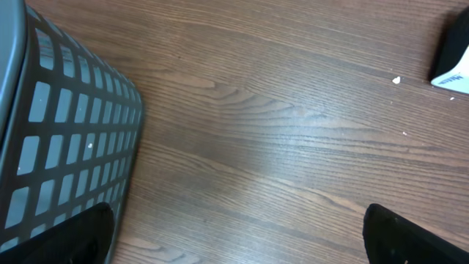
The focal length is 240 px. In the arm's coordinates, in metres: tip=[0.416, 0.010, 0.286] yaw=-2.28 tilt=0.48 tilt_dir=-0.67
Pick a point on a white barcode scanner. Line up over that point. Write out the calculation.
White barcode scanner: pixel (451, 73)
Going straight down, the gripper lands at: (238, 157)
Error right in the picture ≈ 0.293 m
Error up in the picture ≈ 0.124 m
Picture right, in the arm's axes = (cos(yaw), sin(yaw)) = (cos(-2.28), sin(-2.28)) = (-0.651, -0.759)
Picture up, in the arm's axes = (-sin(yaw), cos(yaw)) = (0.759, -0.651)
Move = error right * picture right + error up * picture up = 0.293 * (-0.651, -0.759) + 0.124 * (0.759, -0.651) = (-0.097, -0.303) m
Target = tip + move = (0.416, 0.010) + (-0.097, -0.303) = (0.319, -0.293) m
Distance to move = sqrt((-0.097)^2 + (-0.303)^2) = 0.318 m
Already lined up (within 0.02 m)? 0.318 >= 0.02, so no
